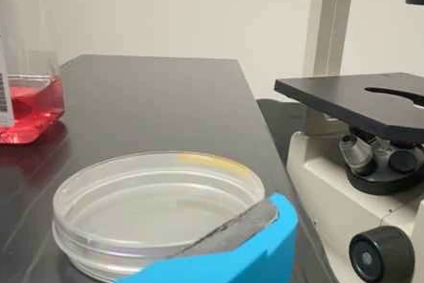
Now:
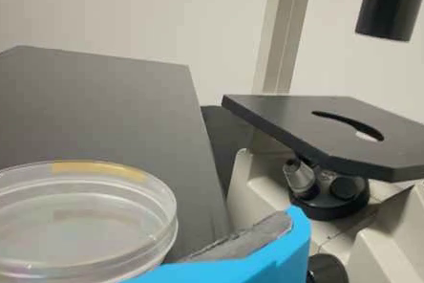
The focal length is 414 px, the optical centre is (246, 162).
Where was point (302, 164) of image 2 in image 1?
[358, 140]
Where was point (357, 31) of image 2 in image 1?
[408, 1]
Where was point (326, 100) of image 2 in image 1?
[378, 77]
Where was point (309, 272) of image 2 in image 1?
[373, 244]
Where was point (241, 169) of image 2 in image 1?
[296, 152]
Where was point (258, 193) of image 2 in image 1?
[316, 174]
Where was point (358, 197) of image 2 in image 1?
[419, 169]
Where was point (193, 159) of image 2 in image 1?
[251, 139]
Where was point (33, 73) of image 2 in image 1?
[100, 76]
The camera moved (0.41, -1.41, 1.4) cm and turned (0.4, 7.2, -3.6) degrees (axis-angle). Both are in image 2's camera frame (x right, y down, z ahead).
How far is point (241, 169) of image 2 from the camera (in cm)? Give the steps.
In image 1: (296, 152)
Lens distortion: small
Corrected for the turn = (296, 152) rotated by (-0.4, -7.2, 3.6) degrees = (244, 156)
Shift in y = 156 - 169 = -13 px
Pixels from centre = 156 - 162 = -6 px
Depth = (focal length * move down - pixels from centre * move ahead) / shift = (414 * (-1.41) - (-6) * 1.4) / (-13) = (-583.74 - (-8.4)) / (-13) = -575.34 / (-13) = 44.3 cm
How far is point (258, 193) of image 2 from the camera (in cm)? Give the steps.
In image 1: (316, 174)
Lens distortion: small
Corrected for the turn = (316, 174) rotated by (-0.4, -7.2, 3.6) degrees = (262, 179)
Shift in y = 179 - 193 = -14 px
Pixels from centre = 179 - 162 = 17 px
Depth = (focal length * move down - pixels from centre * move ahead) / shift = (414 * (-1.41) - 17 * 1.4) / (-14) = (-583.74 - 23.8) / (-14) = -607.54 / (-14) = 43.4 cm
